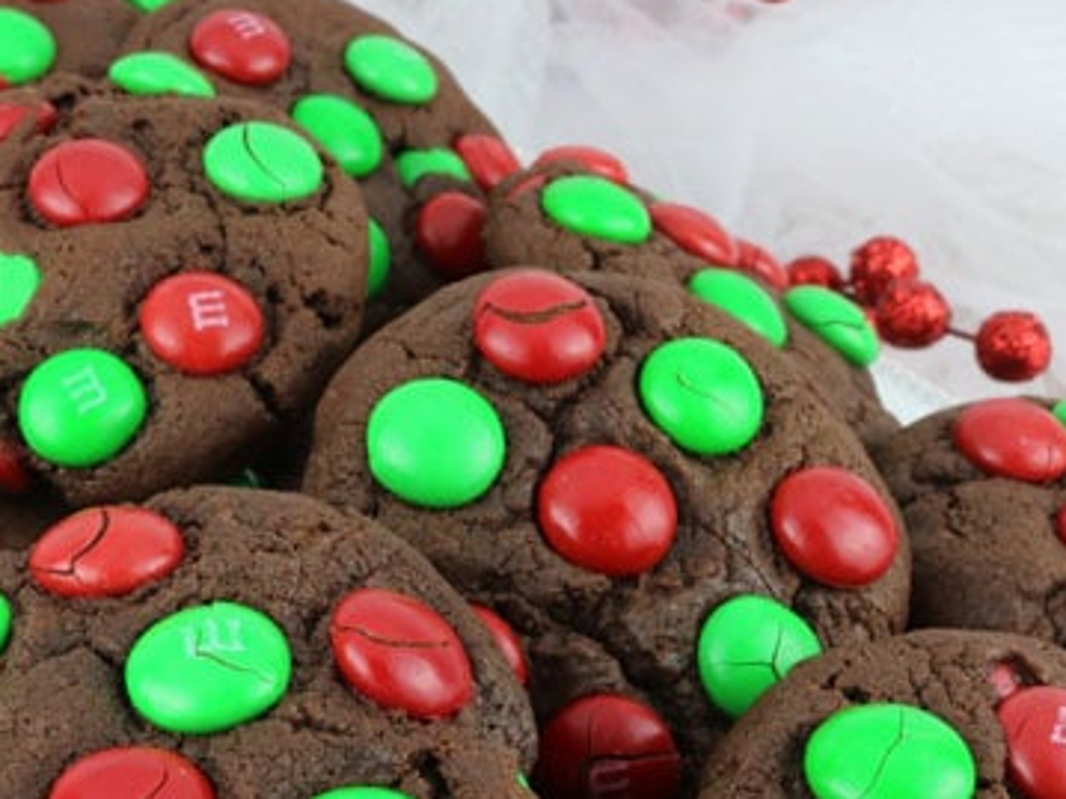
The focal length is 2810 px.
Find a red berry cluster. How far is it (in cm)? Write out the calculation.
Position in the image: (927, 307)
Edge pixels: (803, 256), (1049, 363)
Size in pixels = sqrt((1049 - 803)^2 + (363 - 256)^2) = 268 px
Actual size: about 3.2 cm
Depth = focal length * actual size / size in pixels = 2810 * 3.2 / 268 = 33.6 cm
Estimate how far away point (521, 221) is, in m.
0.281
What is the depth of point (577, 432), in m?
0.250
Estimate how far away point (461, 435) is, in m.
0.246
